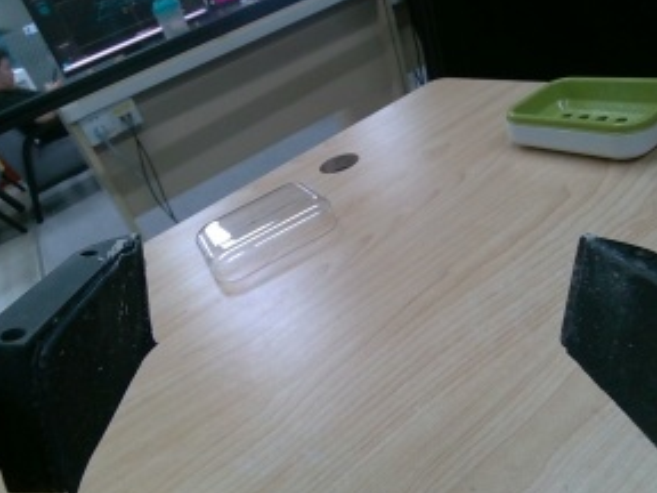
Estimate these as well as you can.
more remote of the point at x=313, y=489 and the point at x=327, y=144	The point at x=327, y=144.
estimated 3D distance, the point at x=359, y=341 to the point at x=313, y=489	4.4 inches.
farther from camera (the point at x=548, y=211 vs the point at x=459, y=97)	The point at x=459, y=97.
